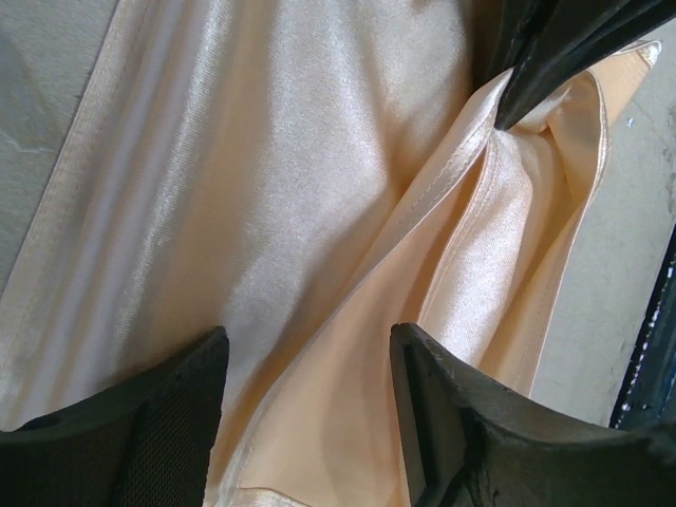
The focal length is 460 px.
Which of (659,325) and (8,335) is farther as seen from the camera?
(659,325)

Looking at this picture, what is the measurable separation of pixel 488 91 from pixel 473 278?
0.228 feet

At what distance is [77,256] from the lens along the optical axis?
0.123 meters

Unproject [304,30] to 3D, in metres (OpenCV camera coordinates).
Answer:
(-0.010, -0.067, 0.136)

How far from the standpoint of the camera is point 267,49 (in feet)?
0.434

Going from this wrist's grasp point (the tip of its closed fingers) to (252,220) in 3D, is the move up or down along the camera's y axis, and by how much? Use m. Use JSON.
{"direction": "up", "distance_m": 0.037}

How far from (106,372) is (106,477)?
0.236ft

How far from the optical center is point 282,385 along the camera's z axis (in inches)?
6.47

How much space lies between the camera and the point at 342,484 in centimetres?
18.9

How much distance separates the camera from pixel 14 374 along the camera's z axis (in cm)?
12.2

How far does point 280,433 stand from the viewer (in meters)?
0.169

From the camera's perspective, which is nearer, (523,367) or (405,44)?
(405,44)

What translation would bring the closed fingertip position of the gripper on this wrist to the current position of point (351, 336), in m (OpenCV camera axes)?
(0.012, 0.005, 0.024)

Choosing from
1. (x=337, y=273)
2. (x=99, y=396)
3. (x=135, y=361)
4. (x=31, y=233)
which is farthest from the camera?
(x=337, y=273)

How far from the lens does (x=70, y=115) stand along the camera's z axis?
11.3 centimetres

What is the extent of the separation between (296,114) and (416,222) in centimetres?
5.3

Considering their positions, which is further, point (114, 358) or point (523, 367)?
point (523, 367)

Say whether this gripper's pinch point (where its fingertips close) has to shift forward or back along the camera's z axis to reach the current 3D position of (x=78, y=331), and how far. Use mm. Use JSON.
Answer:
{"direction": "back", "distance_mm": 20}

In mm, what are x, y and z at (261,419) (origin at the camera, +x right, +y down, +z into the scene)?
(-28, 60, 164)

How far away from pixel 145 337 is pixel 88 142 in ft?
0.193

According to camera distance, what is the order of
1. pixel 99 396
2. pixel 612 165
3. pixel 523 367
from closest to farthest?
1. pixel 99 396
2. pixel 523 367
3. pixel 612 165

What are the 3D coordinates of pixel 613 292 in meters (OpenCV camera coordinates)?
(0.177, 0.025, 0.289)

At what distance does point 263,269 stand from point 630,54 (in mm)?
178

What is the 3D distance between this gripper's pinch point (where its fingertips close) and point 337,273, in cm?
2.8

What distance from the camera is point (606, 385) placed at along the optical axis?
0.323 metres

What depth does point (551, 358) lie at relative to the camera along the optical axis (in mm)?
271

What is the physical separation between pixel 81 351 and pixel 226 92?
85 millimetres
